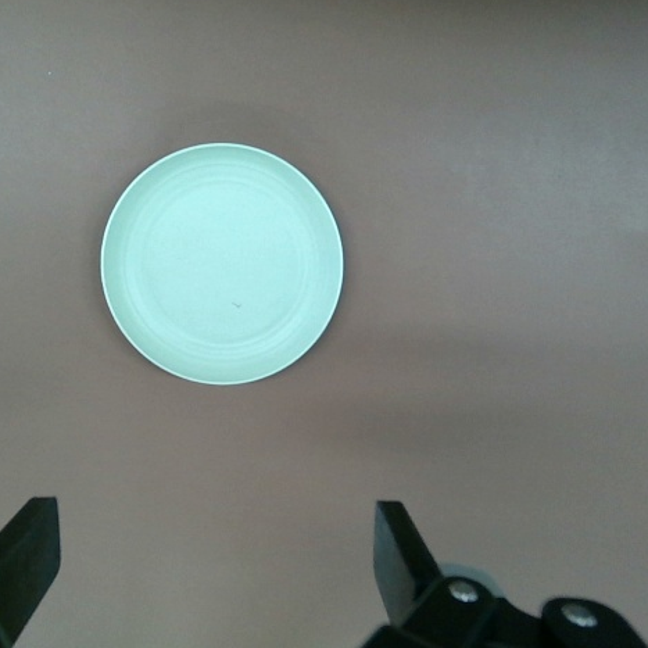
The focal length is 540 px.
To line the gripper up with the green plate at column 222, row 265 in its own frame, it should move 1.9 cm left and 6.8 cm up.
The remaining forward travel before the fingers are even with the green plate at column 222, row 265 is 35.7 cm.
